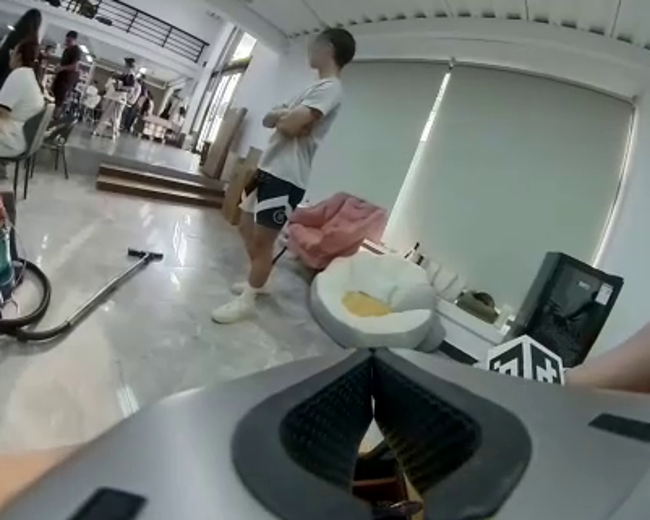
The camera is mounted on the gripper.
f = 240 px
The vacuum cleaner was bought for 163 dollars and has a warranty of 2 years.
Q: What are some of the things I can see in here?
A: People, chairs, a vacuum hose, steps, soft seats, window blinds, a gripper
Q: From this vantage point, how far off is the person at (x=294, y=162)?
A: 1.28 meters
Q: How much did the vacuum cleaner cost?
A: 163 dollars
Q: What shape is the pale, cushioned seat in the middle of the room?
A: It is rounded, with a low curved back.
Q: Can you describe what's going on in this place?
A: Someone stands with folded arms in a bright room with a shiny floor, looking off to the side. Near them are soft seats and large covered windows, and a vacuum cleaner hose lies on the floor. In the background, more people are gathered on a raised area up a few steps.
